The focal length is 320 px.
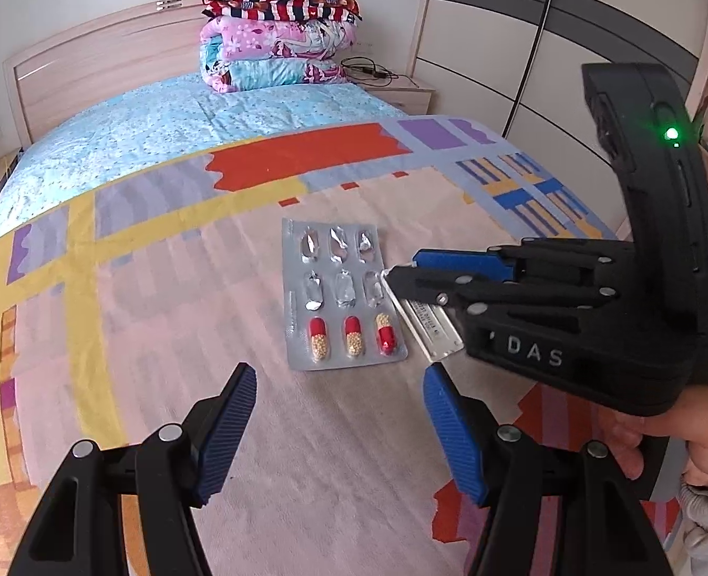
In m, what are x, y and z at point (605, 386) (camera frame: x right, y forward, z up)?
(0.071, 0.067, -0.027)

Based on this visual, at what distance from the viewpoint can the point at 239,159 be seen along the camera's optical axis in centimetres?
23.7

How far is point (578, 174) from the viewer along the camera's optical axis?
50.02 inches

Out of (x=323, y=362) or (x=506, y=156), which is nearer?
(x=323, y=362)

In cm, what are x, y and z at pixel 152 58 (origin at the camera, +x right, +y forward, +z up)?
(-95.7, 103.2, 111.5)

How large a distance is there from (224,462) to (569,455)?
0.10 m

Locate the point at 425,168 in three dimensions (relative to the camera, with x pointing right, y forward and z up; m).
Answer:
(0.065, 0.272, 0.108)

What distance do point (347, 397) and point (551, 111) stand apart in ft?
5.86

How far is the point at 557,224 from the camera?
26.6 centimetres

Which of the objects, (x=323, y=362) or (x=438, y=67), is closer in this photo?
(x=323, y=362)

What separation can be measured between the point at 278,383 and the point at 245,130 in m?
0.90

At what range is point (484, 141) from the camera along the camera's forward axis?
0.35 m

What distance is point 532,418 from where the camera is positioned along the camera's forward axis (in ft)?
0.48

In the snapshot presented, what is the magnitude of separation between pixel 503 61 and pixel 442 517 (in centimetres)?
197.6

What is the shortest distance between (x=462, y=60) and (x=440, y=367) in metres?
2.08

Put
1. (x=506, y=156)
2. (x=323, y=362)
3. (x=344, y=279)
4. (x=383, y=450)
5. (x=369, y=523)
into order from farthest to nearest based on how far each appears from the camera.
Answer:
1. (x=506, y=156)
2. (x=344, y=279)
3. (x=323, y=362)
4. (x=383, y=450)
5. (x=369, y=523)

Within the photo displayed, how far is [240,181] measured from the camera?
22.0cm

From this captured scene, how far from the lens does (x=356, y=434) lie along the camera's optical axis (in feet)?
0.43

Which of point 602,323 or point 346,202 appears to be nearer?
point 602,323

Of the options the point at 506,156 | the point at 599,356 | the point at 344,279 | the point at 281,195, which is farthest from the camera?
the point at 506,156

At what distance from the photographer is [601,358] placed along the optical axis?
2.58 inches

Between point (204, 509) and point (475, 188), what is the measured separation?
0.30m

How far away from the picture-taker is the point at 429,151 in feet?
0.97
